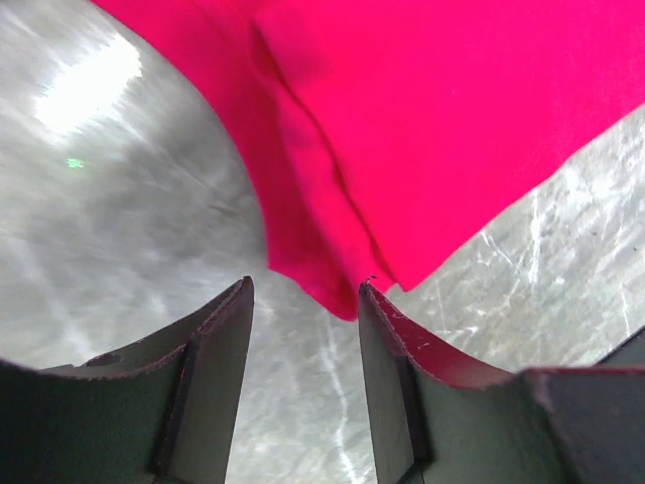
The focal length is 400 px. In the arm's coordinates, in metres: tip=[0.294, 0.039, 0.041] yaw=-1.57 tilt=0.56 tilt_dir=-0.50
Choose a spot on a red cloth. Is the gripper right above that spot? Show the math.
Red cloth: at (388, 123)
Where the gripper would land: (287, 256)
Gap right in the picture: about 0.044 m
Gap up in the picture: about 0.058 m
Picture right, in the arm's axes = (cos(yaw), sin(yaw)) = (cos(-1.57), sin(-1.57)) = (0.001, -1.000)
Picture up, in the arm's axes = (-sin(yaw), cos(yaw)) = (1.000, 0.001)
Move = gap right * picture right + gap up * picture up = 0.044 * (0.001, -1.000) + 0.058 * (1.000, 0.001) = (0.058, -0.044) m
New position = tip + move = (0.294, 0.039) + (0.058, -0.044) = (0.352, -0.005) m
Distance to move = sqrt(0.058^2 + (-0.044)^2) = 0.073 m
Lined up (within 0.02 m)? 0.073 >= 0.02, so no
